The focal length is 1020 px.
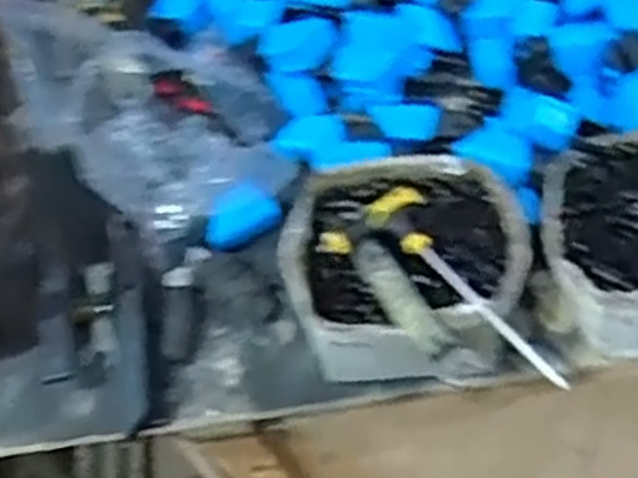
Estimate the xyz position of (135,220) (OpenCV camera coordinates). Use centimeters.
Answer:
(-14.4, -1.5, 81.8)

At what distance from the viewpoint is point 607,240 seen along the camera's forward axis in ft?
2.35

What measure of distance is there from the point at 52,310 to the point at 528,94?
16.18 inches

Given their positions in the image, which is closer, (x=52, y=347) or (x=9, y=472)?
(x=52, y=347)

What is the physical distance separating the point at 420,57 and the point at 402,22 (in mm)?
36

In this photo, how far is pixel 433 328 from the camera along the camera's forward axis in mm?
669

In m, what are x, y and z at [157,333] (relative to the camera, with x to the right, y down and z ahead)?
(-0.120, 0.070, 0.783)

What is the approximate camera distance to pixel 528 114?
806mm

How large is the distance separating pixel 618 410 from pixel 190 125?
46.4cm

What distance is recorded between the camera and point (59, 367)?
77.6cm

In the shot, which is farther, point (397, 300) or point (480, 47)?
point (480, 47)

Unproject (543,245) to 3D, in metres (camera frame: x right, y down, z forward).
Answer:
(0.161, 0.005, 0.718)

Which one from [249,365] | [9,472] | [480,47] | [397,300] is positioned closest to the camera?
[397,300]

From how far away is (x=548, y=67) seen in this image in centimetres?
79.2

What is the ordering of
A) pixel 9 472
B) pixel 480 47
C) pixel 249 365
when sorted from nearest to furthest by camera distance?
pixel 249 365
pixel 480 47
pixel 9 472

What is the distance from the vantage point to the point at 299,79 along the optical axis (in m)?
0.86

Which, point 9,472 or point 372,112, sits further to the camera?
point 9,472

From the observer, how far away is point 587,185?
0.72m

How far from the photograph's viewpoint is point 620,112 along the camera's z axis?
0.78 m

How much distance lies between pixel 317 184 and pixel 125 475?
34.91 inches

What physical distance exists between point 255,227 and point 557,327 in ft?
0.81

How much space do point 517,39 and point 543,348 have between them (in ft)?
0.89

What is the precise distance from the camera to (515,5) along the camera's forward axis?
0.85 metres
